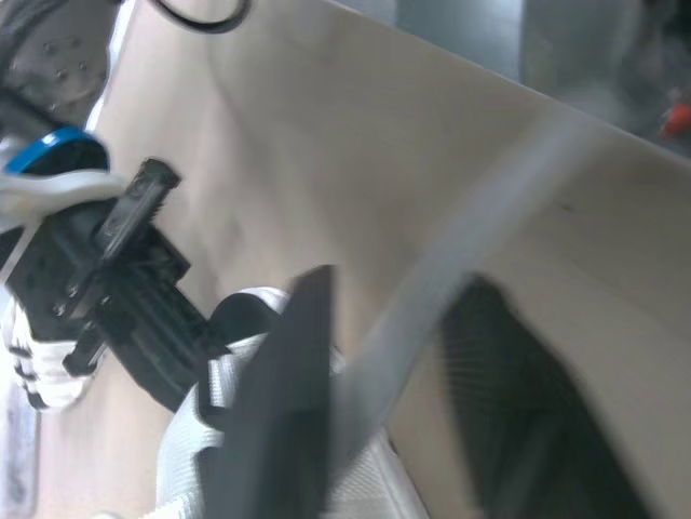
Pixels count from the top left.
**how far away is the surface at (605, 309) from the surface at (23, 196)
Tell me briefly.**
Just about 7.7 inches.

**At what distance from the camera does the surface at (601, 439) appear? Tell me briefly.**
Its depth is about 2.4 inches.

**Is the surface at (46, 266) nearer the camera than the surface at (93, 94), or is it the reverse? Tell me briefly.**
the surface at (46, 266)

**Is the gap between the camera and the surface at (605, 309) smaller than 2 inches?**
no

**what depth is the surface at (290, 267) at
Tell me briefly.**
Close to 8.0 inches.

**From where this photo was taken, how far away is the surface at (23, 196)? Tell me briefly.**
6.1 inches, roughly.

